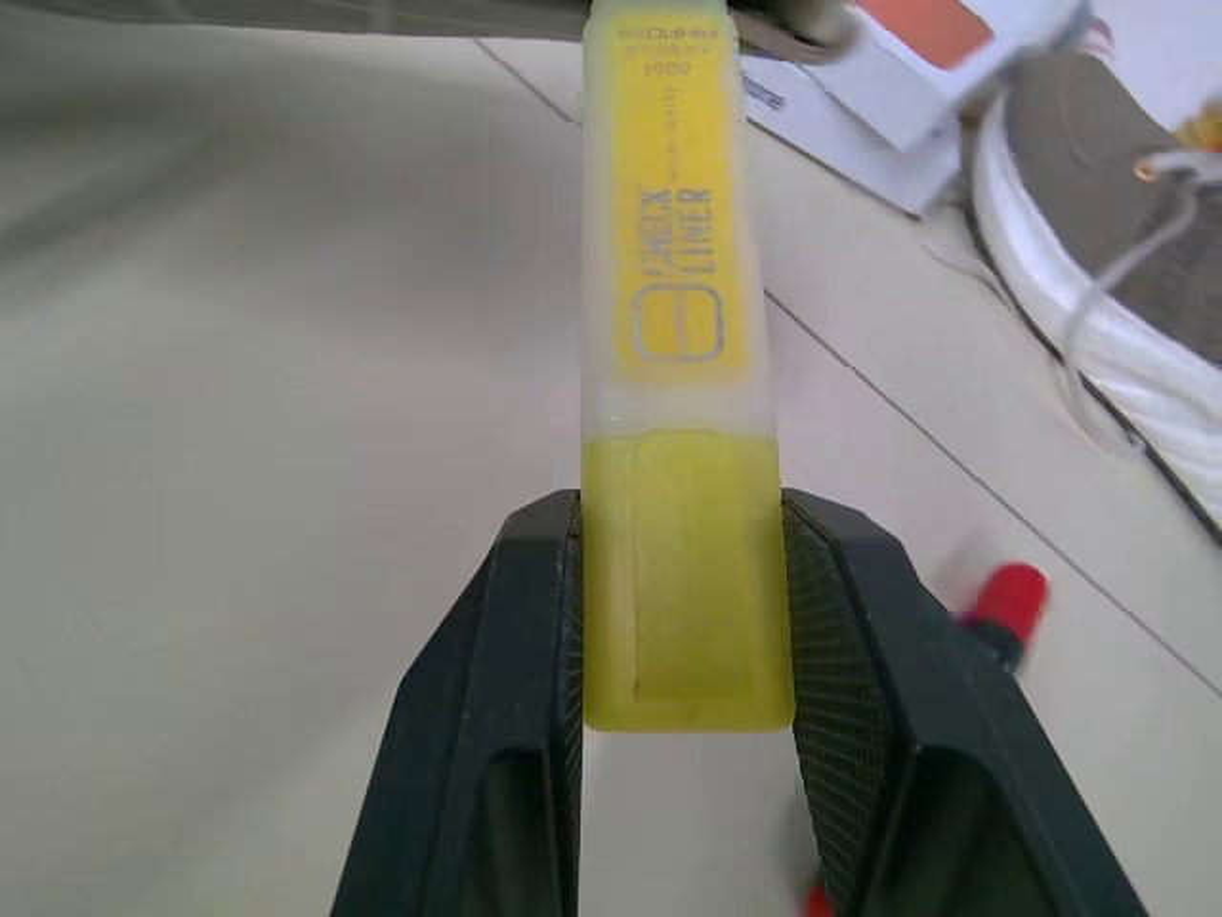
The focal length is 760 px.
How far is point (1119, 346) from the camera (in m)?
0.288
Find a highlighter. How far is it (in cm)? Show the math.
Pixel: (669, 365)
Edge pixels: (585, 368), (768, 365)
Size in pixels = sqrt((768 - 585)^2 + (368 - 365)^2) = 183 px
Real size: about 2.4 cm
Distance from the camera = focal length * real size / size in pixels = 760 * 2.4 / 183 = 10.0 cm
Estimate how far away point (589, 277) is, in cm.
10.5
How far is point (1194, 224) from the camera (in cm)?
27.2
